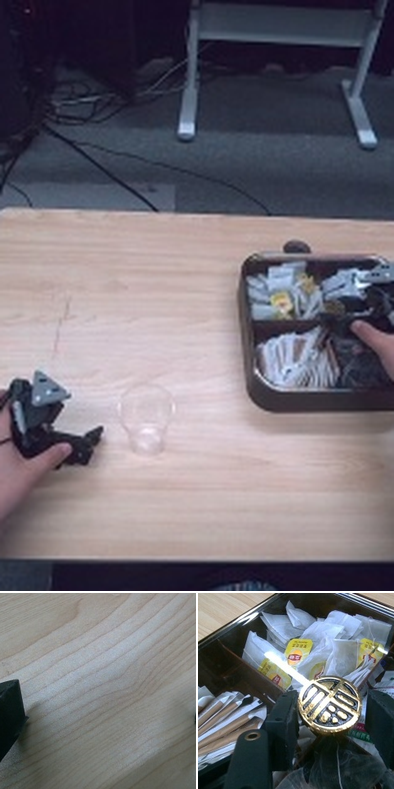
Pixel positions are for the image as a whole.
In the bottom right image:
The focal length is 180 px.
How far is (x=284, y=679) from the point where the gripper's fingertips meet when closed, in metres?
0.06

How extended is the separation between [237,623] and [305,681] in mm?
86

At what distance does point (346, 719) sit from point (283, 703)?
0.103 feet

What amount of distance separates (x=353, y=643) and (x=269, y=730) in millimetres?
118

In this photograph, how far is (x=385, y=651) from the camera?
0.572ft

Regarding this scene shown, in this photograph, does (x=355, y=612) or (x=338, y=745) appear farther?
(x=355, y=612)

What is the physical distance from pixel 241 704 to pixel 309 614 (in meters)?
0.13

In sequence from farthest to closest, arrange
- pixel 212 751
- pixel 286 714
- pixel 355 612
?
pixel 355 612, pixel 212 751, pixel 286 714

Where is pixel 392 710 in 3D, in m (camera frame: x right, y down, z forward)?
(0.040, 0.008, 0.070)

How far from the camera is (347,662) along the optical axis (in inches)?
6.03

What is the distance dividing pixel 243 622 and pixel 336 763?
147 millimetres

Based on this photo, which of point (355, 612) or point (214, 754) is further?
point (355, 612)

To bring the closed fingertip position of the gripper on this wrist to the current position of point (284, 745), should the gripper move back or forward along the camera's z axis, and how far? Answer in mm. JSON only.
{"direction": "back", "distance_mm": 39}

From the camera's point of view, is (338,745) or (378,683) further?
(378,683)

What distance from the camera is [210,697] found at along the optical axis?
15.3 cm

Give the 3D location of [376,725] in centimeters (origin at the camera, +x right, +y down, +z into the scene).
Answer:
(3.8, 1.6, 8.0)

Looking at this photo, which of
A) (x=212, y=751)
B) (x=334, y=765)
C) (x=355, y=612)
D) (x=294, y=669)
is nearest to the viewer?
(x=334, y=765)

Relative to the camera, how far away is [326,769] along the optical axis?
10.3 centimetres

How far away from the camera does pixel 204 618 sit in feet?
0.93

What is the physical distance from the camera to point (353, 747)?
10.6 cm

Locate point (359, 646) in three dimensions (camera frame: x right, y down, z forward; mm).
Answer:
(63, -43, 167)

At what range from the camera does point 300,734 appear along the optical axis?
0.11 m

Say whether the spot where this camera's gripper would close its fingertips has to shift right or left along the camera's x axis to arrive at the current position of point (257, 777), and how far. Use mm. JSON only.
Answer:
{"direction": "left", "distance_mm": 32}

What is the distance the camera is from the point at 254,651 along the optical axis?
171 mm

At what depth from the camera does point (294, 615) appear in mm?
191

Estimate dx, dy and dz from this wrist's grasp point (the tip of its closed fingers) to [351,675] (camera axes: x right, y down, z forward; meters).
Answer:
(0.022, -0.019, 0.027)
